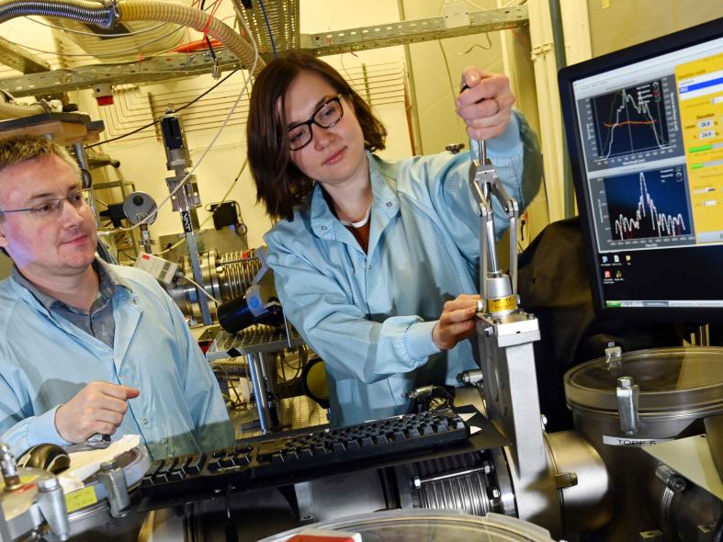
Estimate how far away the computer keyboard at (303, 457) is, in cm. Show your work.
Edges: (138, 484), (470, 428)
Actual size ≈ 40.2 cm
Apparent size = sqrt((470 - 138)^2 + (484 - 428)^2) = 337 px
Focal length ≈ 770 px
Depth = focal length * actual size / apparent size = 770 * 40.2 / 337 = 91.9 cm
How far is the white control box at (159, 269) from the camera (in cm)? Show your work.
Edges: (136, 259), (175, 275)
Actual size ≈ 12.9 cm
Apparent size = sqrt((175 - 136)^2 + (275 - 259)^2) = 42 px
Depth = focal length * actual size / apparent size = 770 * 12.9 / 42 = 236.5 cm
